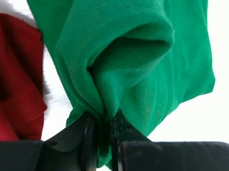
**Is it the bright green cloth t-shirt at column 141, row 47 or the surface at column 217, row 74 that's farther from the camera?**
the surface at column 217, row 74

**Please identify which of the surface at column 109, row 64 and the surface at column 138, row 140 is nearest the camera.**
the surface at column 138, row 140

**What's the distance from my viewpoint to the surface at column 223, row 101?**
roughly 26.0 centimetres

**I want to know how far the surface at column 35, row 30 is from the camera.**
roughly 16.5 centimetres

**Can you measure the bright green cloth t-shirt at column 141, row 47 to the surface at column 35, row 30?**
roughly 10.0 centimetres

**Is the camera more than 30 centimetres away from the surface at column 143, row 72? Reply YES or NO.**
NO

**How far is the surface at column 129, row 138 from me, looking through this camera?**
roughly 7.8 centimetres

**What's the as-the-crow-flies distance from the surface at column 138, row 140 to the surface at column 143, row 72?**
roughly 5.5 centimetres

